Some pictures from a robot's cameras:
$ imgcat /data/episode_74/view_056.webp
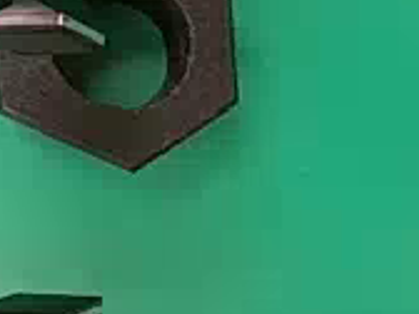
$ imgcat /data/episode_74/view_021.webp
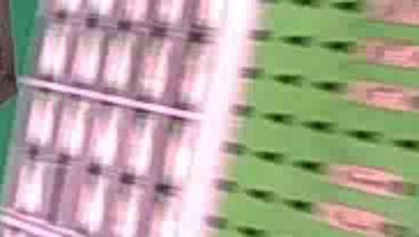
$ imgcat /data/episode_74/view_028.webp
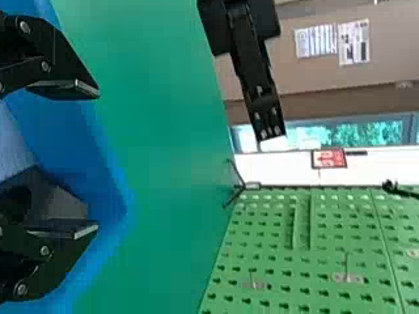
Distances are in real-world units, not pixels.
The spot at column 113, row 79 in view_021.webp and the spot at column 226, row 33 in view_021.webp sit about 13.2 centimetres from each other.
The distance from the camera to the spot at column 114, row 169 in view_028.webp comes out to 33.0 centimetres.
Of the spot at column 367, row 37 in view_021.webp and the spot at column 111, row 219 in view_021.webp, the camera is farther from the spot at column 367, row 37 in view_021.webp.
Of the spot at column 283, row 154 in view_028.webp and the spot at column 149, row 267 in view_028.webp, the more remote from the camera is the spot at column 283, row 154 in view_028.webp.
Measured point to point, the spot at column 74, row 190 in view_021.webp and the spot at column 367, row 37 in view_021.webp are 38.7 centimetres apart.
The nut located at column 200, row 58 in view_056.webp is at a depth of 21.3 centimetres.
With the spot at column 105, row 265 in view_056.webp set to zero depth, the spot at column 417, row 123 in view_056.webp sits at 4.3 centimetres.
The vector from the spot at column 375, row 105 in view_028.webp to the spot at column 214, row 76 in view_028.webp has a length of 174.9 centimetres.
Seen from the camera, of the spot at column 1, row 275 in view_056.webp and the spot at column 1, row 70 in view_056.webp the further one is the spot at column 1, row 275 in view_056.webp.
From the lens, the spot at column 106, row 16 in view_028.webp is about 51.6 centimetres away.
